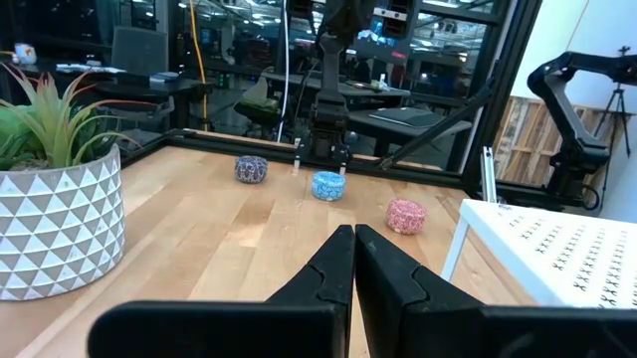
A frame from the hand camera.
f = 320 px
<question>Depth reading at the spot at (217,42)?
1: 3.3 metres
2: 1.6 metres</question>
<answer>1</answer>
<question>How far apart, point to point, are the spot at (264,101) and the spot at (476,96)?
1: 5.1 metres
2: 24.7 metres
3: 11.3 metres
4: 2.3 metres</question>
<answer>4</answer>
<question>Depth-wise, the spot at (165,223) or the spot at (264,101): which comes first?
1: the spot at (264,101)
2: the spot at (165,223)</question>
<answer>2</answer>
